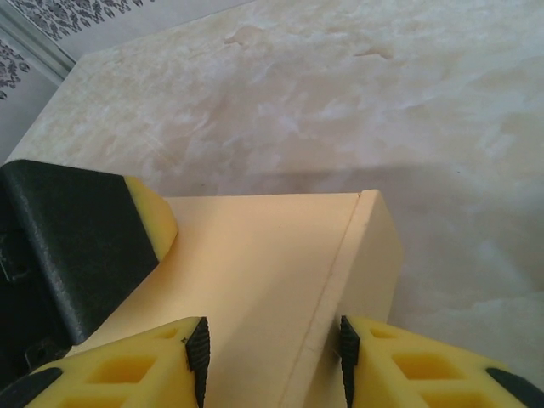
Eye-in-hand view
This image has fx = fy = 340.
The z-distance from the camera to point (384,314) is 132mm.
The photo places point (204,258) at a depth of 141mm.
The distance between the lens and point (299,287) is 112mm.
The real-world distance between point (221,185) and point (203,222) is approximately 85mm.
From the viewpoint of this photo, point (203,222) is 154mm away.
